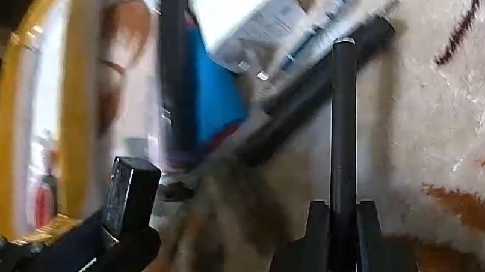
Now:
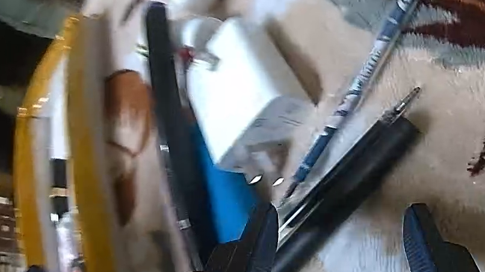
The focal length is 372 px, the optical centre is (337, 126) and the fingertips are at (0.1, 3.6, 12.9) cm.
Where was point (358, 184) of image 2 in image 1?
[336, 74]
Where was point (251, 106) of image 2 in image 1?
[252, 1]
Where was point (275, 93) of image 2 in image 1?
out of view
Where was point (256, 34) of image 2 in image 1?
out of view
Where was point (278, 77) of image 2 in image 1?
out of view
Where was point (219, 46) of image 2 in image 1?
out of view
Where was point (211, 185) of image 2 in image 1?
[200, 82]
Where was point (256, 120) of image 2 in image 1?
[253, 14]
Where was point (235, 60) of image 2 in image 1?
out of view
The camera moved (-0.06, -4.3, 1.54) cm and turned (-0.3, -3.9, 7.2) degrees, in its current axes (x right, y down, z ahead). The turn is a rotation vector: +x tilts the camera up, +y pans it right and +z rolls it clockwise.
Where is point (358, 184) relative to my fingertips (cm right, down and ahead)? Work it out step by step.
Match in image 1: (336, 74)
Lens distortion: small
Without the rotation = (336, 74) rotated by (0.3, 3.9, -7.2) degrees = (355, 71)
Shift in y = 71 - 184 = -113 px
Pixels from centre = 71 - 126 = -55 px
Depth = (focal length * move down - pixels from centre * move ahead) / shift = (372 * (-4.3) - (-55) * 1.54) / (-113) = (-1599.6 - (-84.7)) / (-113) = -1514.9 / (-113) = 13.4 cm
Right of the camera = (x - centre x) * depth / focal length = (358 - 337) * 13.4 / 372 = 0.8 cm
Down from the camera = (y - centre y) * depth / focal length = (184 - 126) * 13.4 / 372 = 2.1 cm
From the fingertips = (right, down, depth) - fingertips = (0.8, 2.1, 13.4) - (0.1, 3.6, 12.9) = (0.7, -1.5, 0.5) cm
Would the fingertips close on that exact spot? maybe
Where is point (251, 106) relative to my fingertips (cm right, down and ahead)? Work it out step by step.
Match in image 1: (252, 1)
Lens distortion: small
Without the rotation = (252, 1) rotated by (0.3, 3.9, -7.2) degrees = (263, 11)
Shift in y = 11 - 106 = -95 px
Pixels from centre = 11 - 126 = -115 px
Depth = (focal length * move down - pixels from centre * move ahead) / shift = (372 * (-4.3) - (-115) * 1.54) / (-95) = (-1599.6 - (-177.1)) / (-95) = -1422.5 / (-95) = 15.0 cm
Right of the camera = (x - centre x) * depth / focal length = (251 - 337) * 15.0 / 372 = -3.5 cm
Down from the camera = (y - centre y) * depth / focal length = (106 - 126) * 15.0 / 372 = -0.8 cm
From the fingertips = (right, down, depth) - fingertips = (-3.5, -0.8, 15.0) - (0.1, 3.6, 12.9) = (-3.6, -4.4, 2.1) cm
Would the fingertips close on that exact spot? no
